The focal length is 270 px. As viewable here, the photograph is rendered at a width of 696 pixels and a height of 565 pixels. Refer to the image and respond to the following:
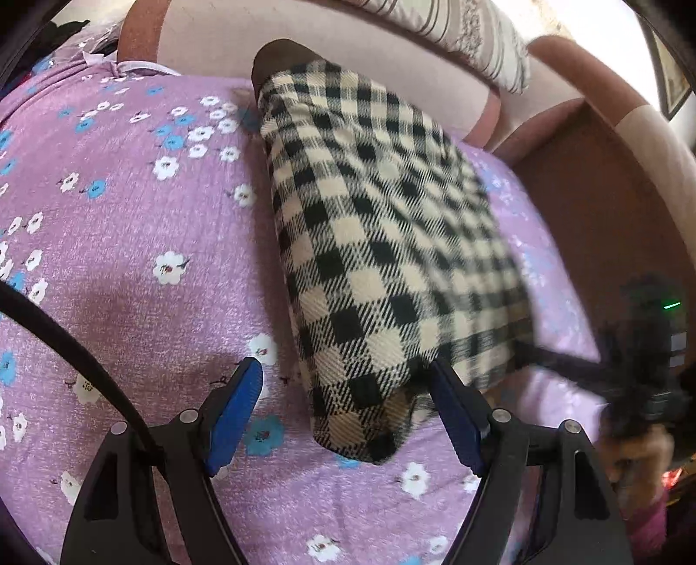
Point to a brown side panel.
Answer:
[609,195]

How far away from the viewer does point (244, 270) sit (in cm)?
16.2

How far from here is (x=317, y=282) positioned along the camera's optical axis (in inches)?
4.76

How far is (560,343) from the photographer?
29.6cm

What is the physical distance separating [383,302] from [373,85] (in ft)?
0.704

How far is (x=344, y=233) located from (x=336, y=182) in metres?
0.034

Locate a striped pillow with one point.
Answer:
(457, 39)

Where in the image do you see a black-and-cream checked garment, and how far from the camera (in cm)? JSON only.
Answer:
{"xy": [383, 243], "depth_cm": 12.9}

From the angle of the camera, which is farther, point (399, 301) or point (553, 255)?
point (553, 255)

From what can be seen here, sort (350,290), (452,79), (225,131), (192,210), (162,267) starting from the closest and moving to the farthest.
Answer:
(350,290), (162,267), (192,210), (225,131), (452,79)

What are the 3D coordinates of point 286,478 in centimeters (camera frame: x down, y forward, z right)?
(10.4, 11.8, -3.3)

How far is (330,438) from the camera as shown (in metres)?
0.106

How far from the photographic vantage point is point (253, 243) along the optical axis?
0.173m

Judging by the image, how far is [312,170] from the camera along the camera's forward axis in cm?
13.9

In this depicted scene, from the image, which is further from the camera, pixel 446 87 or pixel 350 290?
pixel 446 87

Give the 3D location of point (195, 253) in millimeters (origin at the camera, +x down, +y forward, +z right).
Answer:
(-24, 151, -96)

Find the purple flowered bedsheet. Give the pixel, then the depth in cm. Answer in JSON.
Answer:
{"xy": [130, 260], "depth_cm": 12.7}

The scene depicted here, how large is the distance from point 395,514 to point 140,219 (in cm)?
26.5

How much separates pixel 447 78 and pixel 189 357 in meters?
0.587

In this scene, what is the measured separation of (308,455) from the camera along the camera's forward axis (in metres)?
0.130

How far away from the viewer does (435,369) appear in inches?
4.24

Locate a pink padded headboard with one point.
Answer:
(348, 57)
